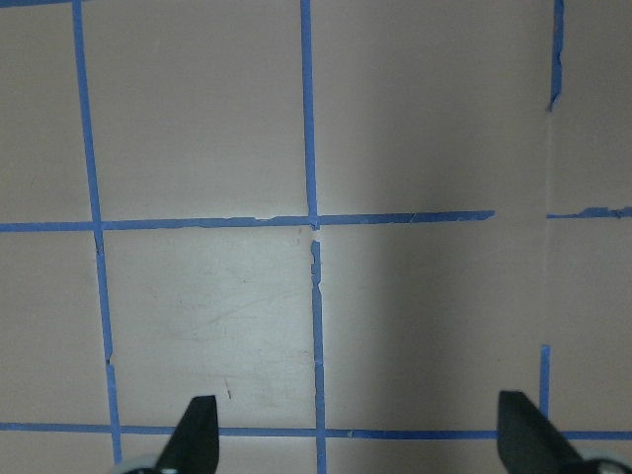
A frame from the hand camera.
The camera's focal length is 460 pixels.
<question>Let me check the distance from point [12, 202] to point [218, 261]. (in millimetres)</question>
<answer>It's about 242 millimeters.</answer>
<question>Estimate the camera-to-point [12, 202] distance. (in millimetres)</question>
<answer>510 millimeters, roughly.</answer>
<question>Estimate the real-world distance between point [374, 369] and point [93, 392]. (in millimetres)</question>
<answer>About 328 millimeters, straight-line.</answer>
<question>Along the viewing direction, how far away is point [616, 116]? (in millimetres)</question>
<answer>That's 450 millimeters.</answer>
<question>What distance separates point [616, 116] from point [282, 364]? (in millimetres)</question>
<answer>That's roughly 428 millimeters.</answer>
